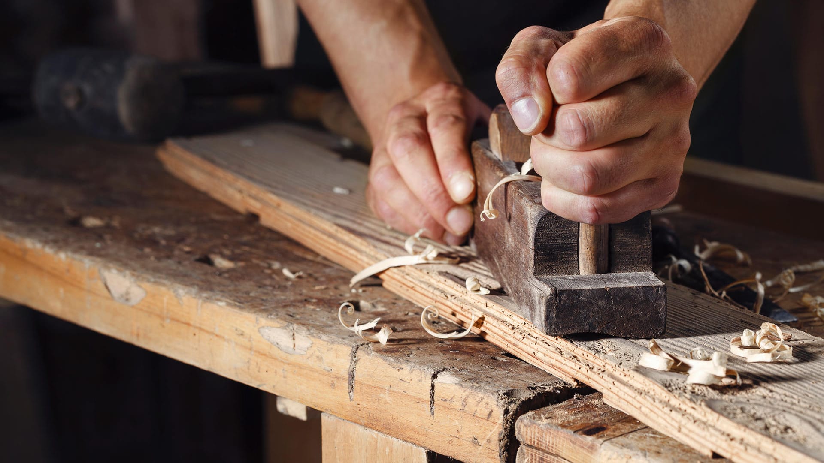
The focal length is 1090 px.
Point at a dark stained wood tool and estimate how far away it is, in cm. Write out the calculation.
Location: (562, 253)
Edges: (473, 160), (648, 337)
Span in the image = sqrt((648 - 473)^2 + (337 - 160)^2) = 249 px
Actual span: about 13.1 cm
Depth = focal length * actual span / span in the image = 1090 * 13.1 / 249 = 57.3 cm
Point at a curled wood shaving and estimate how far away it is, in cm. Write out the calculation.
Location: (401, 262)
Edges: (349, 280), (456, 259)
Span in the image = sqrt((456 - 349)^2 + (280 - 259)^2) = 109 px
Actual span: about 6.9 cm
Depth = focal length * actual span / span in the image = 1090 * 6.9 / 109 = 69.0 cm
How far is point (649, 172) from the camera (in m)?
0.55
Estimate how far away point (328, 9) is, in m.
0.89
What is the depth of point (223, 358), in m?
0.66
